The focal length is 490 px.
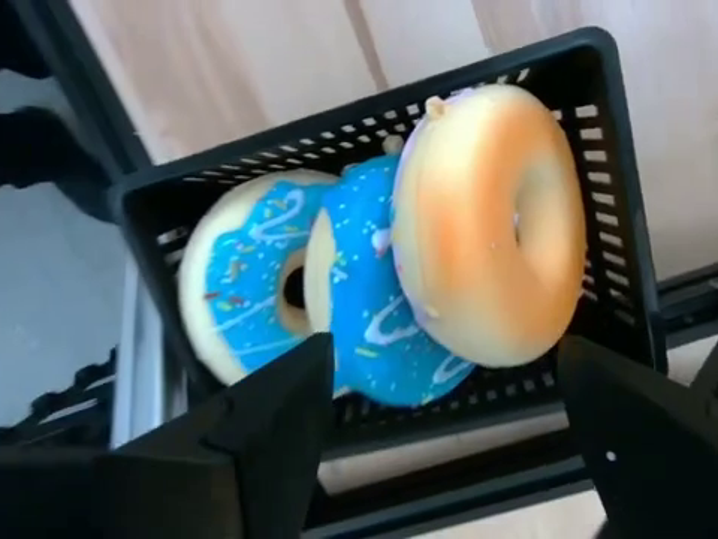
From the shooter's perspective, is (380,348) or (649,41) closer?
(380,348)

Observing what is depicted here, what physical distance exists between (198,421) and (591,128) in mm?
131

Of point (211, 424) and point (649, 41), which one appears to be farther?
point (649, 41)

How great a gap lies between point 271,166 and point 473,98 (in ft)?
0.219

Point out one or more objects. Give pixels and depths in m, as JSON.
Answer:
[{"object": "black basket", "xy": [620, 195], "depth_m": 0.137}]

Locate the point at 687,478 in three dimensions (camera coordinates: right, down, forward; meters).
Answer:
(0.044, 0.028, 0.060)

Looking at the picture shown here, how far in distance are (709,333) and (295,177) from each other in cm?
16.4

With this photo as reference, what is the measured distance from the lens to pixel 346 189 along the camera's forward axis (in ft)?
0.479

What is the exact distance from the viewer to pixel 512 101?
0.428ft

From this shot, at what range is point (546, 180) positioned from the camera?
0.137 meters

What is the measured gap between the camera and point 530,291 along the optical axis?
0.131 metres

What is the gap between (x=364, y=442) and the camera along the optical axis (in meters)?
0.165

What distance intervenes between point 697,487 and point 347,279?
0.320 feet

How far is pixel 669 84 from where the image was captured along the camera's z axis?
0.171m

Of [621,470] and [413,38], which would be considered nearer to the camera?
[621,470]

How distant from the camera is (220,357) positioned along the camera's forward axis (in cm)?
16.4

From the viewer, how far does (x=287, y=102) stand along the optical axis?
196 mm

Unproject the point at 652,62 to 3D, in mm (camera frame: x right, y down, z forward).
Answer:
(109, -77, 170)
